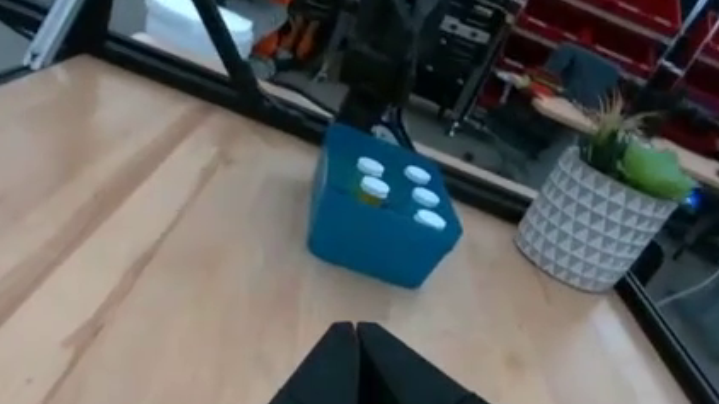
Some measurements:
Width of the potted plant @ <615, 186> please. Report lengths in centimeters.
17.0
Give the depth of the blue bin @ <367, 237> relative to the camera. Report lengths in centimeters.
46.2
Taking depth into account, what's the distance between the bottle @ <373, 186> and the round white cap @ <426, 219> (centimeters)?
5.5
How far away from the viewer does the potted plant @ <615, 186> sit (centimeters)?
56.7
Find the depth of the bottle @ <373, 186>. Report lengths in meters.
0.490
